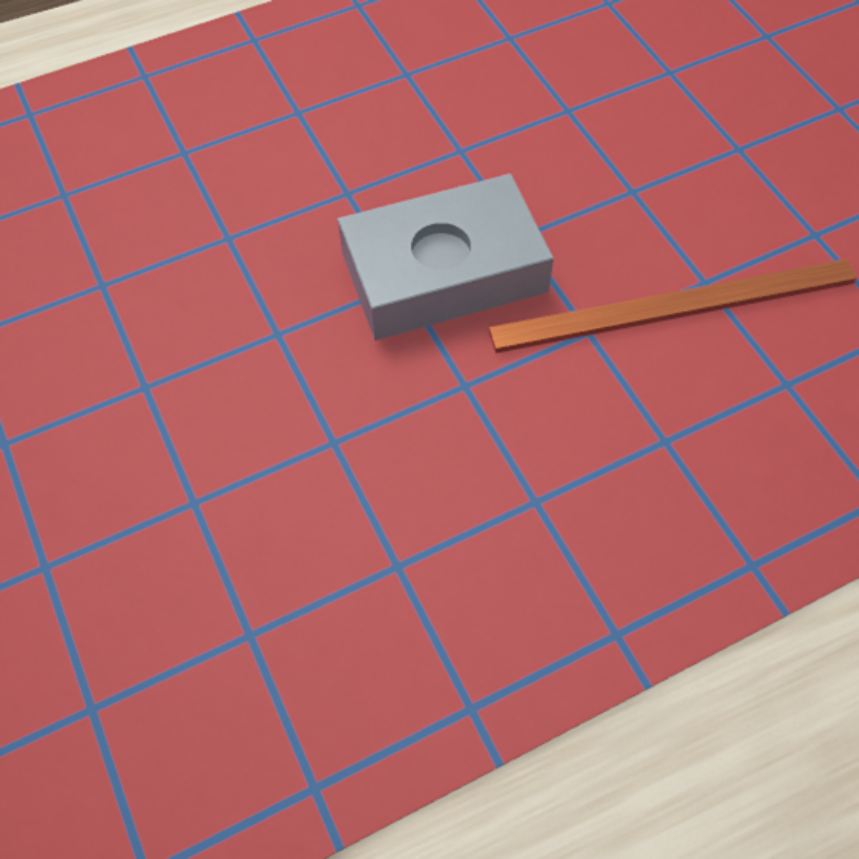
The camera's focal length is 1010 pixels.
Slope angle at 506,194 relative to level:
0 degrees
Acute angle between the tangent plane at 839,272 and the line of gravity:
89 degrees
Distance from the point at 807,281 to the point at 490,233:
12.4 cm
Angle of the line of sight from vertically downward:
30 degrees
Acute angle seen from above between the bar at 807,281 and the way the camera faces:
78 degrees
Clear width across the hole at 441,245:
2.3 cm
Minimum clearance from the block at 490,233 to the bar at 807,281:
1.1 cm
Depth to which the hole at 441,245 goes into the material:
0.6 cm
